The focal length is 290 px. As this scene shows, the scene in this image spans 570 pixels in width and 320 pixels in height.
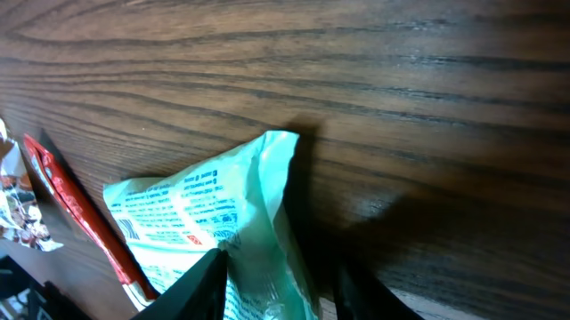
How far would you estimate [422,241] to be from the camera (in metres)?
0.077

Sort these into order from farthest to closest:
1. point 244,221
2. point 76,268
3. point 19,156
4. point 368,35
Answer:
1. point 76,268
2. point 19,156
3. point 244,221
4. point 368,35

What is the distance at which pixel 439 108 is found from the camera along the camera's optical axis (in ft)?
0.204

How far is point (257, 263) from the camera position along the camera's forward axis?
0.090 metres

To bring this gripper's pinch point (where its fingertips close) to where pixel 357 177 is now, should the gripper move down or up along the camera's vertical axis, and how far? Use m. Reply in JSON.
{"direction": "up", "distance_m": 0.030}

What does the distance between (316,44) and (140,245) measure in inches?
4.96

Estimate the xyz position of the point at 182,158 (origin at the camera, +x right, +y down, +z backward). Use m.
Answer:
(-0.042, 0.000, -0.122)

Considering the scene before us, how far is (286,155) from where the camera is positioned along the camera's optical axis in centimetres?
8.2

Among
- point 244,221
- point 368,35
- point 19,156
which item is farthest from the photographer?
point 19,156

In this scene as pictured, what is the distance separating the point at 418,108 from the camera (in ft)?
0.211

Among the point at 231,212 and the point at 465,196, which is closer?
the point at 465,196

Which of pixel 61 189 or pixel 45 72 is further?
pixel 61 189

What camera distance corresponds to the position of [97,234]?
0.651 ft

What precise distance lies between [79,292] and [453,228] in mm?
465

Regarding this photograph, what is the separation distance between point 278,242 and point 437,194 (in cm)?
4.5

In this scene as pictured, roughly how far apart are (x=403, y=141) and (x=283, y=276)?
2.11 inches

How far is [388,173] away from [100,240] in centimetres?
20.5

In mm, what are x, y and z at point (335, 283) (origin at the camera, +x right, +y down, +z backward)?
(17, 40, -94)

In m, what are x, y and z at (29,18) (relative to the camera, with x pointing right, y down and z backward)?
(-0.125, -0.070, -0.142)

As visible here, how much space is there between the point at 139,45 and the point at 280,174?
74 mm

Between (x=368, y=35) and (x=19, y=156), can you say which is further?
(x=19, y=156)

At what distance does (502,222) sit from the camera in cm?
6.5

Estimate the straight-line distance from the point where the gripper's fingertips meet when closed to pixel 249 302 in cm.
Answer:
1.8

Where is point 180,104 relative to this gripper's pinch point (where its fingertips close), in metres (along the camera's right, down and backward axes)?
(-0.038, -0.055, -0.013)

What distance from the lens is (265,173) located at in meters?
0.082

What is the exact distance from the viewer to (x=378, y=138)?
0.072m

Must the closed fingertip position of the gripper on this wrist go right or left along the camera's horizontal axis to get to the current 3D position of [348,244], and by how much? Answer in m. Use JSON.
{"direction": "right", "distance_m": 0.021}
